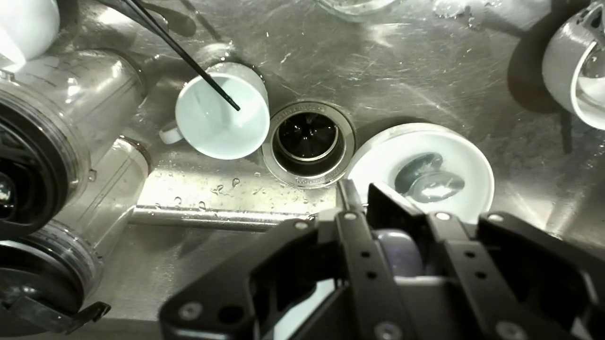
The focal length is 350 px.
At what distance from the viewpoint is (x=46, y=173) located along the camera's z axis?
201mm

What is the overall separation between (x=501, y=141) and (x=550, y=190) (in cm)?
10.5

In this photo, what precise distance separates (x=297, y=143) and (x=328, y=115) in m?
0.062

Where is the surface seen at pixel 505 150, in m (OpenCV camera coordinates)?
(0.243, -0.025, 0.421)

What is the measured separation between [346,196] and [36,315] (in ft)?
0.857

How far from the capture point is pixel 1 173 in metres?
0.194

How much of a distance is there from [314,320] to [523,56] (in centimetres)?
39.2

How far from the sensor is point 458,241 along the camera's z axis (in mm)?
106

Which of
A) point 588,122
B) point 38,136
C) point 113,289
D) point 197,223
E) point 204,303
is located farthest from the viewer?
point 113,289

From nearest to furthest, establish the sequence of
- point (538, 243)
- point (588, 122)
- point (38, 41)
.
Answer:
point (538, 243)
point (38, 41)
point (588, 122)

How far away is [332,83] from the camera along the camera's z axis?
15.11 inches

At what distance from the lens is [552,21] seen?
0.344 metres

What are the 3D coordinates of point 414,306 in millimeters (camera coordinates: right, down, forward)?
(28, 34, 88)

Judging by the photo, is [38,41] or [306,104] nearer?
[38,41]

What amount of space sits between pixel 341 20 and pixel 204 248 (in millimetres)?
334

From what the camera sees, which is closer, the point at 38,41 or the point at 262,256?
the point at 262,256

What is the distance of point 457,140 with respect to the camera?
35.2 cm

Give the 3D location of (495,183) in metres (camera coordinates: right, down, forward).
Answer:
(0.244, 0.017, 0.445)

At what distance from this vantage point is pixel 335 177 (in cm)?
44.9

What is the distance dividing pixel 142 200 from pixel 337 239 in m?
0.398

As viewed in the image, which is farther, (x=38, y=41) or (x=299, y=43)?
(x=299, y=43)

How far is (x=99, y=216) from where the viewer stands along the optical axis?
30.1 cm

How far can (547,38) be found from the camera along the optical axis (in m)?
0.353
